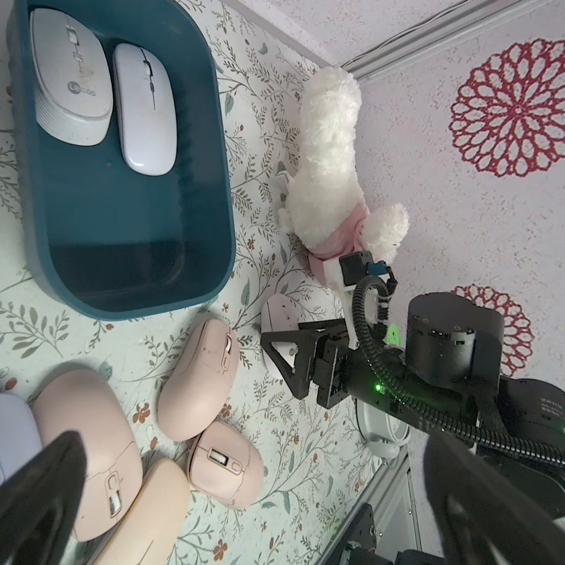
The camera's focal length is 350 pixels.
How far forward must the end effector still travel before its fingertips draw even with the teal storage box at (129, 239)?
The approach depth from the fingertips to the teal storage box at (129, 239) is about 21.5 cm.
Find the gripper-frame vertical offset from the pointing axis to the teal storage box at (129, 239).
For the arm to point straight at the teal storage box at (129, 239), its up/down shift in the gripper frame is 4.2 cm down.
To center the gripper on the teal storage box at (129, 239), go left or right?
With respect to the fingers, the teal storage box at (129, 239) is located on the left.
